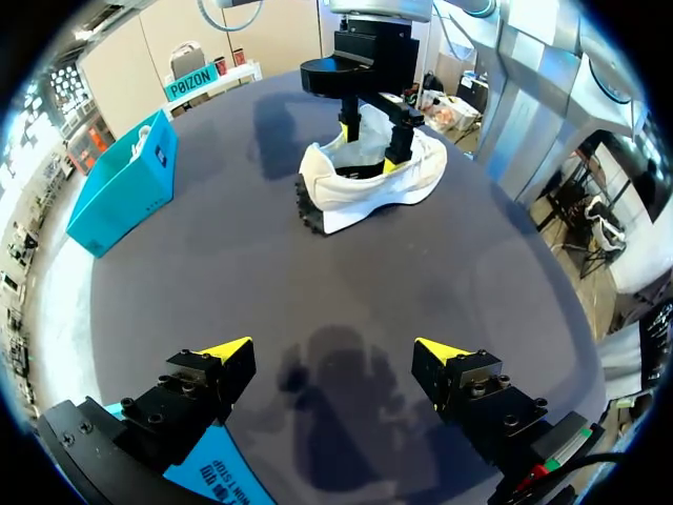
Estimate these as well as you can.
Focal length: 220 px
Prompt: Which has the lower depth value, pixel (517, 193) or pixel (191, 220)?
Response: Pixel (191, 220).

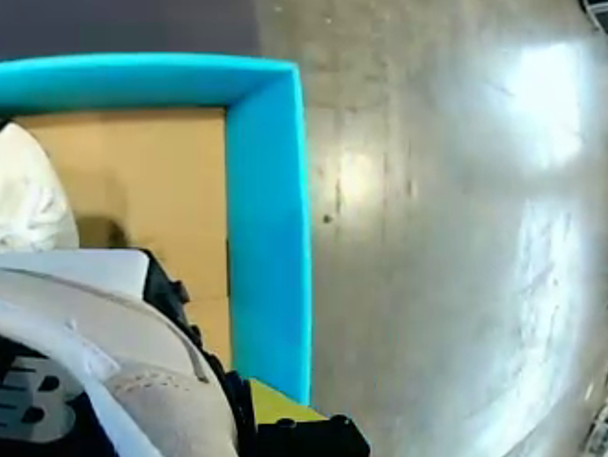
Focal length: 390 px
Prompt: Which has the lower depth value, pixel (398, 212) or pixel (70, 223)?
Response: Pixel (70, 223).

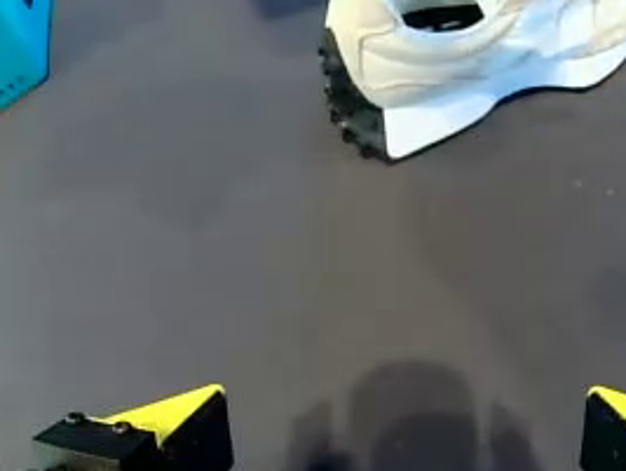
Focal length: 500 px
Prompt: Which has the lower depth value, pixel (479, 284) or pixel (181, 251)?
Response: Pixel (479, 284).

